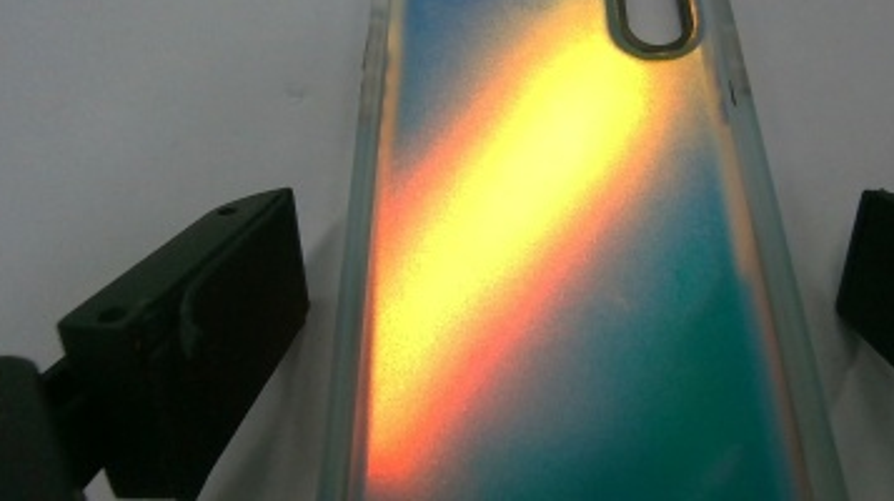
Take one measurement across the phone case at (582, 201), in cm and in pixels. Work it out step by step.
Physical size ~ 8.2 cm
Edge pixels: (349, 201), (775, 201)
Size in pixels = 775 - 349 = 426 px
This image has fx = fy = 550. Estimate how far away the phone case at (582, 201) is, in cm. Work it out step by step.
Depth = focal length * physical size / size in pixels = 550 * 8.2 / 426 = 10.6 cm
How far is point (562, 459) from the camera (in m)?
0.086
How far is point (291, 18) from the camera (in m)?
0.123
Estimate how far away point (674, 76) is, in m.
0.116
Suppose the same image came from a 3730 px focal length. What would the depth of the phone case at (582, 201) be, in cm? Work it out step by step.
Depth = focal length * physical size / size in pixels = 3730 * 8.2 / 426 = 71.8 cm
